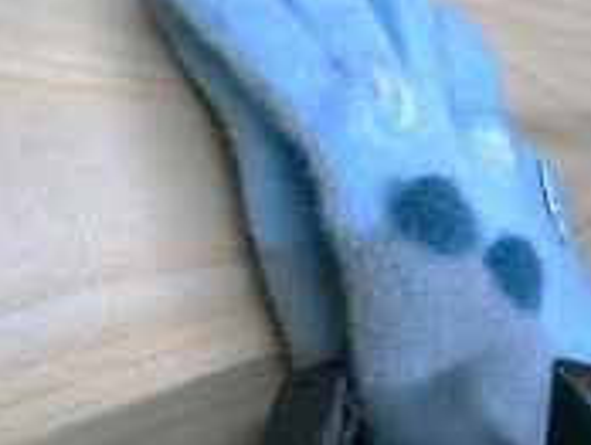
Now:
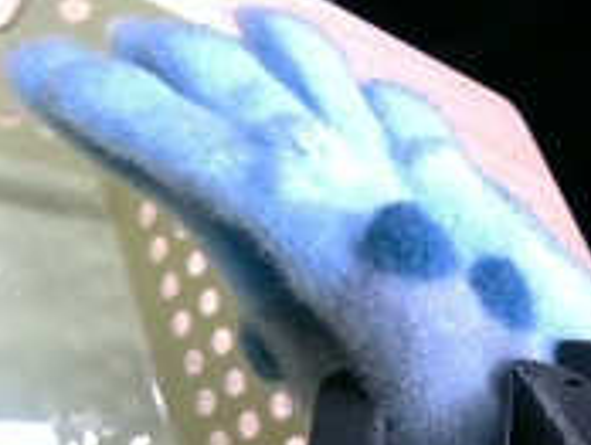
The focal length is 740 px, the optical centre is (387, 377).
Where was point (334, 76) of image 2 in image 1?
moved
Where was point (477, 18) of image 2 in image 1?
out of view
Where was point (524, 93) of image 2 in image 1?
out of view
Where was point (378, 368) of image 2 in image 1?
moved
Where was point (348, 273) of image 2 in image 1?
moved
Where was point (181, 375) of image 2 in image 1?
out of view
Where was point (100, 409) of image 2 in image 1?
out of view
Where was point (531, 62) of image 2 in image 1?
out of view
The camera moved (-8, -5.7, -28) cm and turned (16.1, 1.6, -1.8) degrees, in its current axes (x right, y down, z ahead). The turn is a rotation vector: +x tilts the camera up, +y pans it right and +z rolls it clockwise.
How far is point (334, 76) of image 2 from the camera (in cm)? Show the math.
Same point in image 1: it moved, so can't triangulate
Estimated depth ~ 11.9 cm
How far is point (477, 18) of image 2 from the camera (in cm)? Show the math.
Same point in image 1: out of view, so can't triangulate
Estimated depth ~ 165.6 cm
